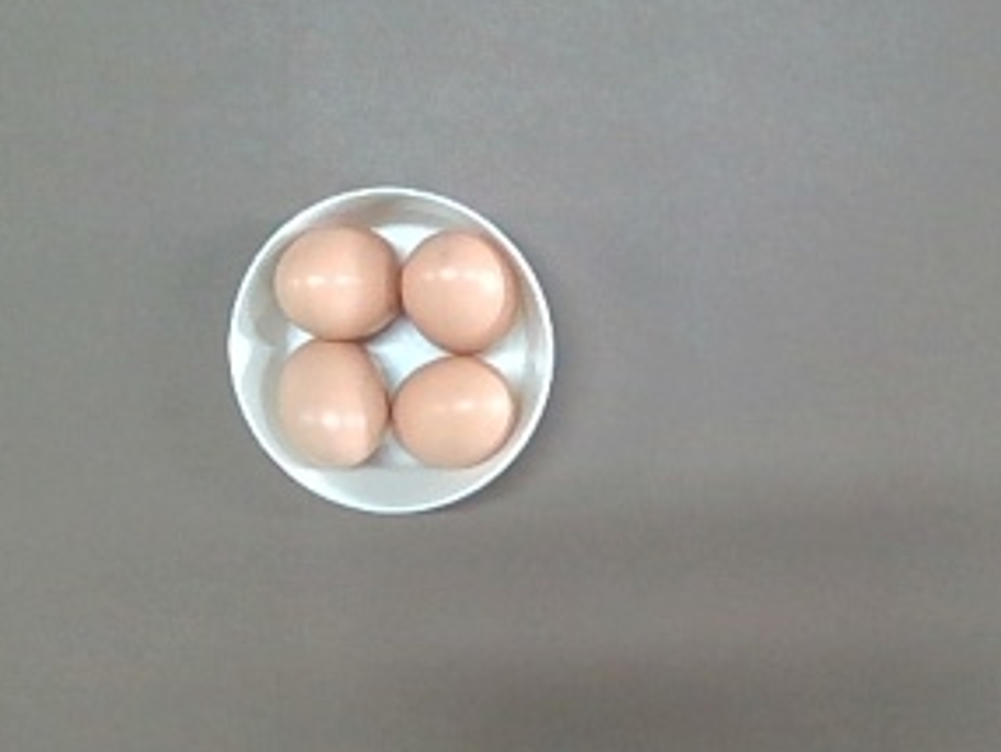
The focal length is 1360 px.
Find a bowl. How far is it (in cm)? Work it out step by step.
Pixel: (393, 480)
Endpoints: (390, 187), (390, 512)
Size in the image = 512 - 187 = 325 px
Actual size ~ 12.0 cm
Distance = focal length * actual size / size in the image = 1360 * 12.0 / 325 = 50.2 cm
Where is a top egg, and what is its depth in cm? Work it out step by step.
Pixel: (337, 271)
Endpoints: (274, 283), (397, 283)
Size in the image = 397 - 274 = 123 px
Actual size ~ 4.4 cm
Distance = focal length * actual size / size in the image = 1360 * 4.4 / 123 = 48.7 cm
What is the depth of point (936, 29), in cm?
51.9
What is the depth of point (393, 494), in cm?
50.6
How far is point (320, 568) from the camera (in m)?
0.549
